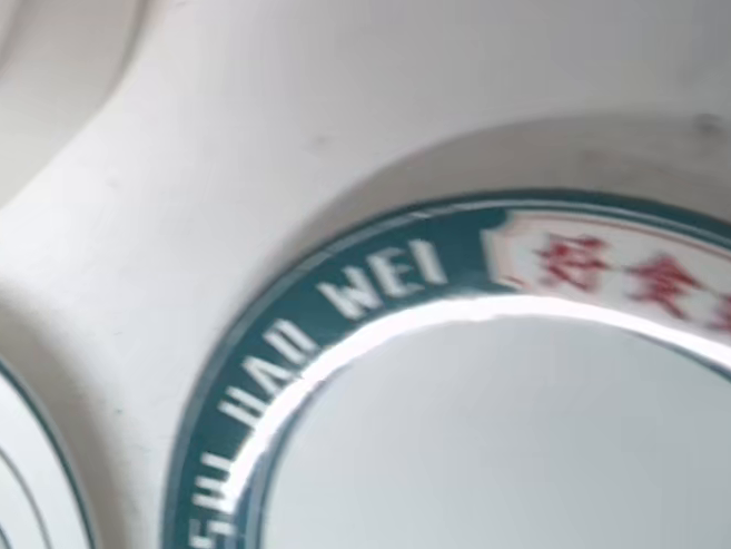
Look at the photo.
Question: Where along the depth axis is the surface at (401,236), counting from the camera in mm? Number only.
Answer: 192

Question: For this image, determine the depth of the surface at (119,56). Report lengths in mm. Number only.
Answer: 218

Question: For this image, determine the depth of the surface at (670,0). Report lengths in mm. Number only.
Answer: 186

Question: Tell me if the surface at (608,7) is beyond 300mm from the camera. Yes or no?
Answer: No.

Question: What's the depth to the surface at (694,530) in mm? Number only.
Answer: 189

Question: Determine whether the surface at (225,158) is located at a distance greater than 100mm from the camera. Yes or no?
Answer: Yes.

Question: How far are the surface at (119,56) and the surface at (225,158) from each other in mm? Number only.
Answer: 45

